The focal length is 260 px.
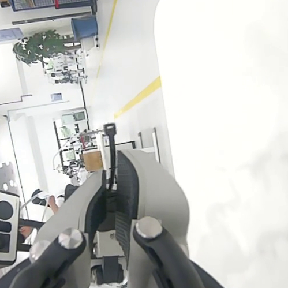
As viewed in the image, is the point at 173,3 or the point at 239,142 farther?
the point at 173,3

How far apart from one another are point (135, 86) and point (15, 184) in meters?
5.003

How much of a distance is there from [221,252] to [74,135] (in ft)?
20.876

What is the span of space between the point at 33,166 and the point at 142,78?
490.7 cm

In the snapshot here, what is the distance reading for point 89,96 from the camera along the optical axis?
6738 mm

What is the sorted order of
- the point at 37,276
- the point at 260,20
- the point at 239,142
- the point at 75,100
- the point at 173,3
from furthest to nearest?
the point at 75,100 → the point at 173,3 → the point at 239,142 → the point at 260,20 → the point at 37,276

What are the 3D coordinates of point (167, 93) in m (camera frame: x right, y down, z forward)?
(0.044, -0.102, 0.569)

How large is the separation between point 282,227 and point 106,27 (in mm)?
4646

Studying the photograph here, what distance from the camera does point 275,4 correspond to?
0.895 feet

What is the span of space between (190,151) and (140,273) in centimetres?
40.7

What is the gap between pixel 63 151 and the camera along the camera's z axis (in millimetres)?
6170

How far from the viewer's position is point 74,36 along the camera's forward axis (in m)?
4.941

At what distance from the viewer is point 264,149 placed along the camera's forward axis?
30.0 centimetres

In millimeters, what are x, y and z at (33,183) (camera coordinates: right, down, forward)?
(-3039, 1103, 6607)

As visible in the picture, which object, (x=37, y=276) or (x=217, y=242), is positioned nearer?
(x=37, y=276)

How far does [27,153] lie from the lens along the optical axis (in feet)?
21.718

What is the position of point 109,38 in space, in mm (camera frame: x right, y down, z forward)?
(-594, -1696, 4317)

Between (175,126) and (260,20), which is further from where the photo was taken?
(175,126)

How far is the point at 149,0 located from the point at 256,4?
2.476 metres

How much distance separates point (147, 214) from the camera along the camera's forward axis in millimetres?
103

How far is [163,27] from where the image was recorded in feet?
1.806

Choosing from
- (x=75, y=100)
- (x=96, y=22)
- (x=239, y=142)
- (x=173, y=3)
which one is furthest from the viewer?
(x=75, y=100)

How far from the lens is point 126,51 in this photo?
3546 mm
